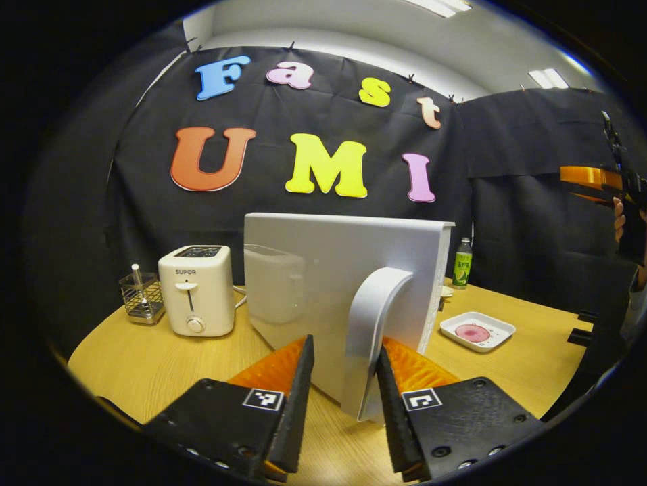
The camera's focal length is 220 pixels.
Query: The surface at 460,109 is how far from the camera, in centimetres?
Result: Around 97.8cm.
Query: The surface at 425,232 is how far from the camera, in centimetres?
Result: Around 11.2cm.
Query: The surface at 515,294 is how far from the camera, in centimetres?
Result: Around 75.7cm.
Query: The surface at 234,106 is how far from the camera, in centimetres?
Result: Around 63.2cm.
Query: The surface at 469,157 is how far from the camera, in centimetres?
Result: Around 97.0cm.
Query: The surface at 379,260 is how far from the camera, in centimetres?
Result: Around 13.4cm.
